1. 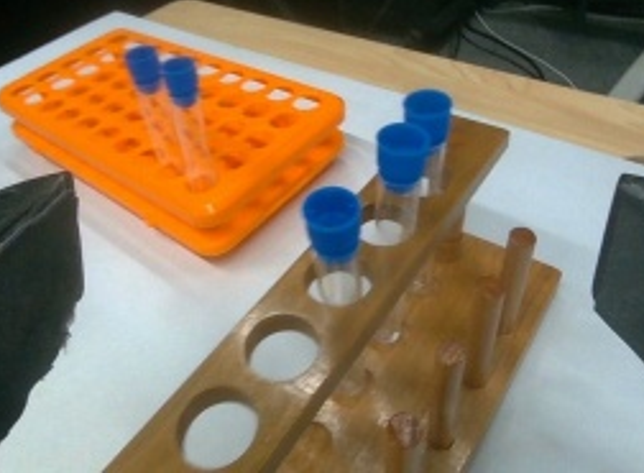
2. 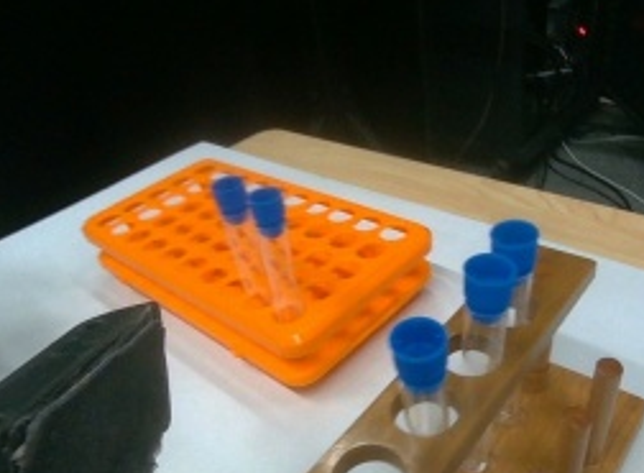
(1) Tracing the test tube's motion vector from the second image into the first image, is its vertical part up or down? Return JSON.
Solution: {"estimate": "up"}
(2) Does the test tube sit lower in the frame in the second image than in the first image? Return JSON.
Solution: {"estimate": "yes"}
